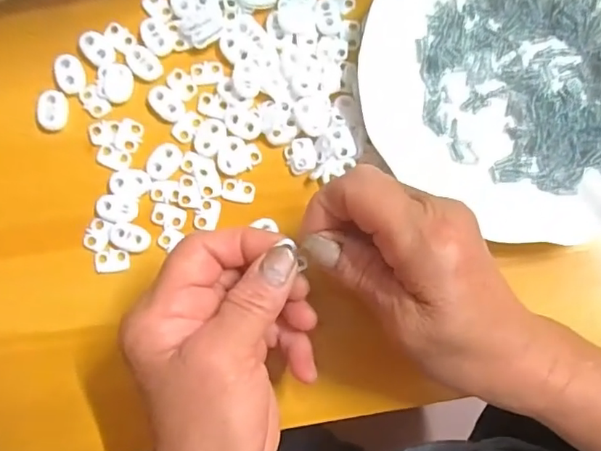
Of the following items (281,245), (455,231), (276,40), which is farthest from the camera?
(276,40)

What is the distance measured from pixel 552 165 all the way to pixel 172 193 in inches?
8.79

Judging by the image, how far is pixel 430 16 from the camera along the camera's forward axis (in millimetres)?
329

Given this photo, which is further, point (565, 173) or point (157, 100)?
point (157, 100)

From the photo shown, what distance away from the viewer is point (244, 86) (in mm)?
335

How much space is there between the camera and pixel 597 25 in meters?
0.317

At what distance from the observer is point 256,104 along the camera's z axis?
1.111ft

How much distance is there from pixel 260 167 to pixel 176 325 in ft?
0.413

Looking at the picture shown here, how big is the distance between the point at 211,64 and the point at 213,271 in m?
0.146

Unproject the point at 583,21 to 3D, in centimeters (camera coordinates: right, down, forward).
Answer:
(17.1, -12.2, 32.0)

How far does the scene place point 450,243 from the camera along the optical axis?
0.210m

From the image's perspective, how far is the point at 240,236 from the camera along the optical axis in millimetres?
262

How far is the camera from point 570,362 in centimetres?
22.7

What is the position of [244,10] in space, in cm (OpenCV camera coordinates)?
(-3.0, -12.5, 35.2)

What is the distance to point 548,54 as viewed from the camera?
0.325m

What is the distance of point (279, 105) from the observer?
33.3 centimetres

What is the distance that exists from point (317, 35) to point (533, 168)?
15.1 cm

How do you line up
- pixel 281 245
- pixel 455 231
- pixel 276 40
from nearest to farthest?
pixel 455 231 → pixel 281 245 → pixel 276 40

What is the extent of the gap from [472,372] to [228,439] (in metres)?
0.107

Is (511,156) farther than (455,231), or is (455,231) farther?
(511,156)

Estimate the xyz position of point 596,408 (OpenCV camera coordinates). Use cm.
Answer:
(13.6, 8.4, 22.1)

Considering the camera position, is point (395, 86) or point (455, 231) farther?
point (395, 86)

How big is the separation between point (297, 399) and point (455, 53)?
0.225m
